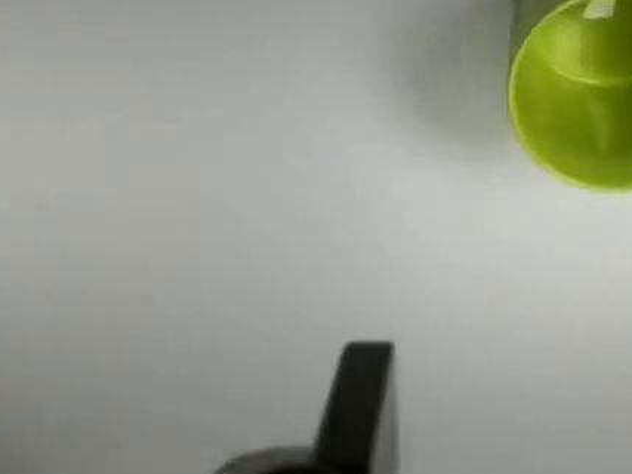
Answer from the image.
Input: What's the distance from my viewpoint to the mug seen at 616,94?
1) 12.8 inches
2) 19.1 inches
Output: 2)
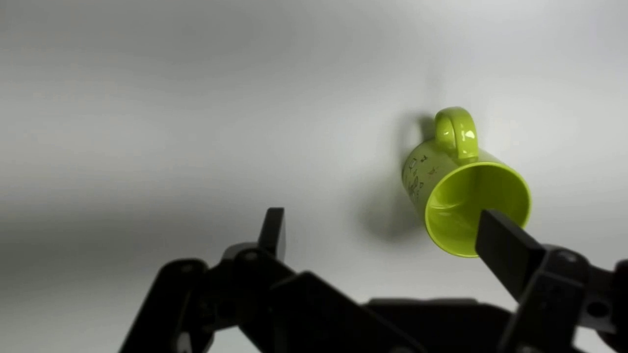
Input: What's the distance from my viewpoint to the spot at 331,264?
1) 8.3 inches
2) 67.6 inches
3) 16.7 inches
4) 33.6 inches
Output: 3)
